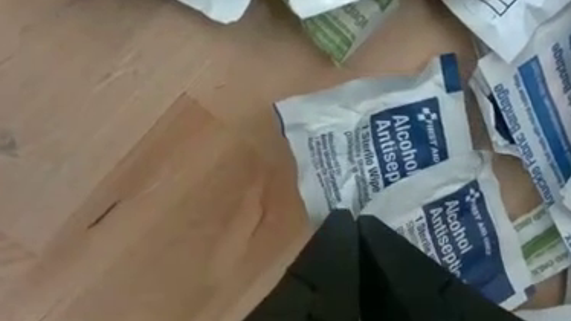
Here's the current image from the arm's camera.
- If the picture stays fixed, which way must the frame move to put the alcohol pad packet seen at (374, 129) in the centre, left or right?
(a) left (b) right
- (b)
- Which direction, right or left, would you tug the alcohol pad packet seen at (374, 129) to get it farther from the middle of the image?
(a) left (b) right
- (b)
